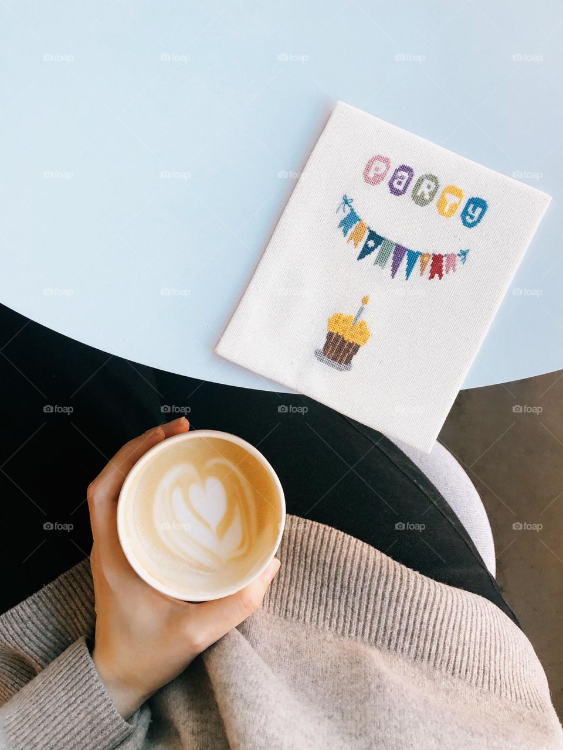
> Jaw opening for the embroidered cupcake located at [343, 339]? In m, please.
roughly 0.021 m
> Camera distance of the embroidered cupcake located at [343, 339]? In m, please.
roughly 0.492 m
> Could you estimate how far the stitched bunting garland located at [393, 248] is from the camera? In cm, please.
roughly 49.1 cm
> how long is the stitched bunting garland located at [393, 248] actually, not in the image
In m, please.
roughly 0.071 m
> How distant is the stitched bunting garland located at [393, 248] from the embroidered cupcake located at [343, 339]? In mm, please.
roughly 59 mm
